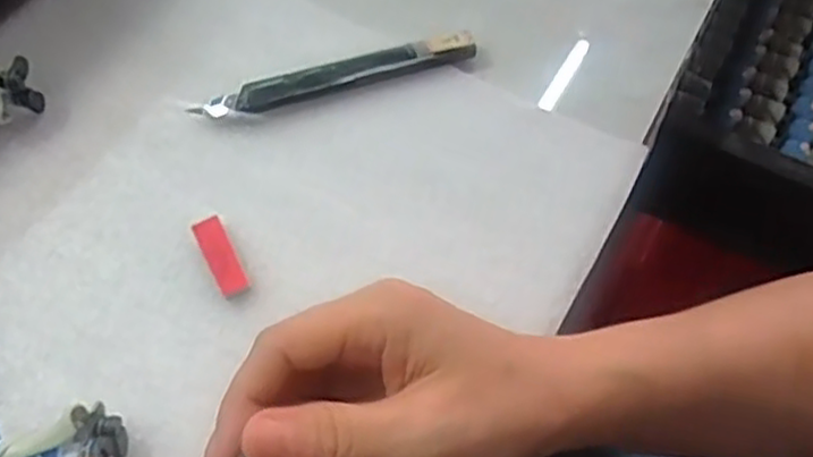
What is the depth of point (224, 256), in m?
0.332
